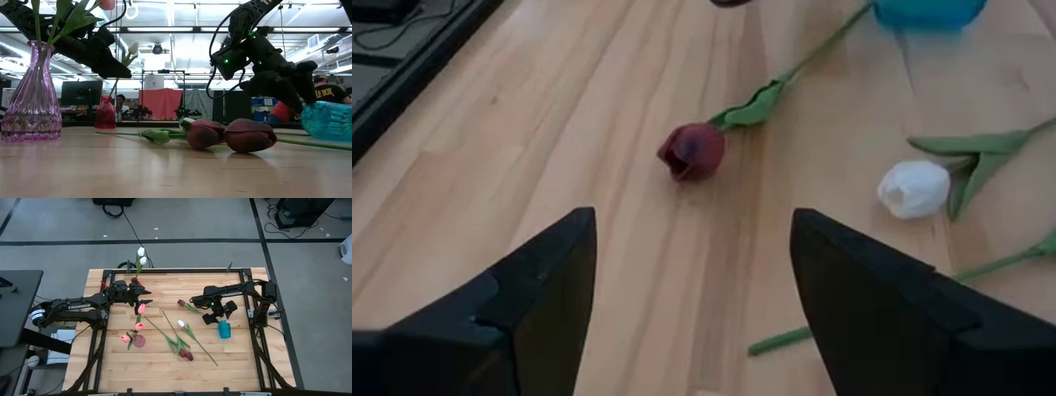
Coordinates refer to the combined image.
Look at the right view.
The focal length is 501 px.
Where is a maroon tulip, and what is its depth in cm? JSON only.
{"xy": [689, 151], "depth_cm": 30.6}
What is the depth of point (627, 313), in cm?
25.8
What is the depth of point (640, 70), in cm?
41.9
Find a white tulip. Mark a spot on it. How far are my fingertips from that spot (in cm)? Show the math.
Where the fingertips would meet: at (701, 235), depth ≈ 11.0 cm
White tulip: at (913, 189), depth ≈ 27.9 cm
Forward = object depth - fingertip depth = 27.9 - 11.0 = 16.9 cm
Right of the fingertips ≈ 13.5 cm
Down from the fingertips ≈ 0.4 cm
Total distance = sqrt(forward^2 + right^2 + down^2) = sqrt(16.9^2 + 13.5^2 + 0.4^2) = 21.6 cm
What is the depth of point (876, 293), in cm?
7.3
